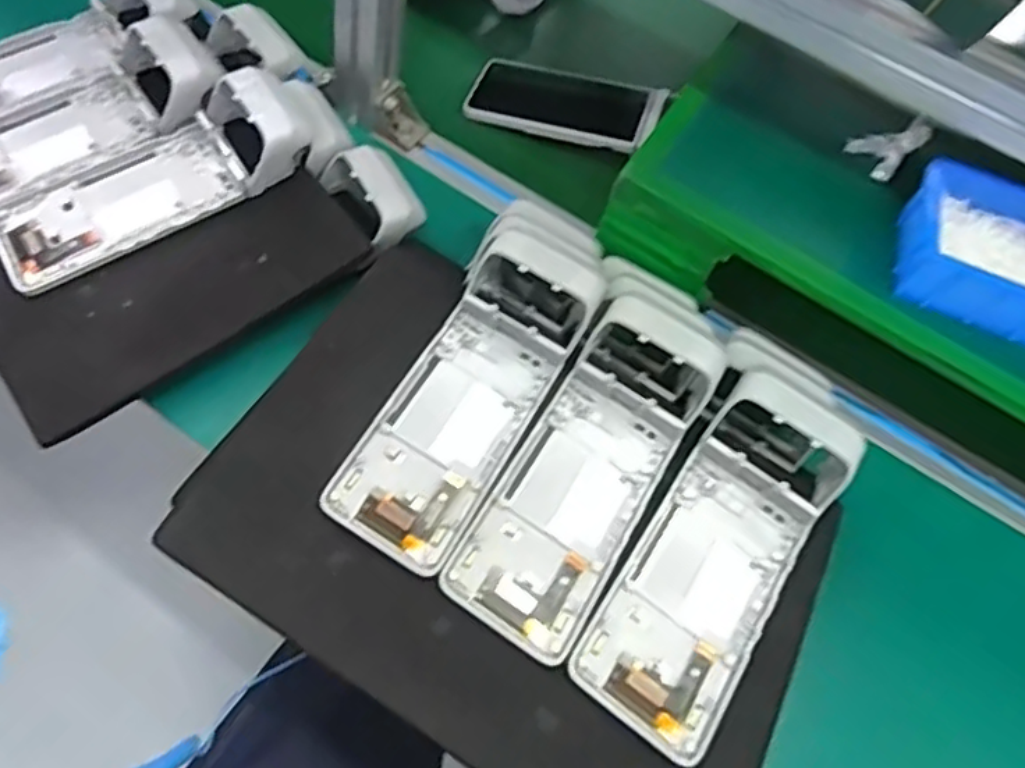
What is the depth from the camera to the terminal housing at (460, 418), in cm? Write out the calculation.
Opposite edges: (565, 231), (372, 545)
Actual span across the line of sight ≈ 23.5 cm
Apparent span = sqrt((565 - 372)^2 + (545 - 231)^2) = 369 px
Focal length ≈ 790 px
Depth = focal length * actual span / apparent span = 790 * 23.5 / 369 = 50.3 cm
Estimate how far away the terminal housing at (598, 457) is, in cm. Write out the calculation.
Opposite edges: (694, 315), (496, 632)
Actual span across the line of sight ≈ 23.1 cm
Apparent span = sqrt((694 - 496)^2 + (632 - 315)^2) = 374 px
Depth = focal length * actual span / apparent span = 790 * 23.1 / 374 = 48.8 cm
